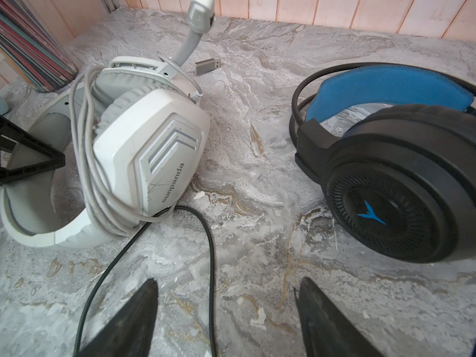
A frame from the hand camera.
Which way along the left-right axis of the frame is the USB plug from the hand?
A: left
B: right
A
If the robot picked up the black headphones seen at column 403, row 185, would it need to carry it left or right to reach the white headphones seen at column 153, row 145?
A: right
B: left
B
The white headphones seen at column 153, row 145 is the goal: which vertical direction on screen gets the USB plug there?
A: up
B: down
B
To get the white headphones seen at column 153, row 145 over to the USB plug, would it have to move closer to the camera or farther from the camera?
A: closer
B: farther
B
Should the USB plug go down or up in the frame in order to reach the black headphones seen at column 403, row 185?
A: up
B: down
B
In camera depth, does carrying the black headphones seen at column 403, row 185 to the USB plug take it farther from the lens or closer to the lens?
A: farther
B: closer
A
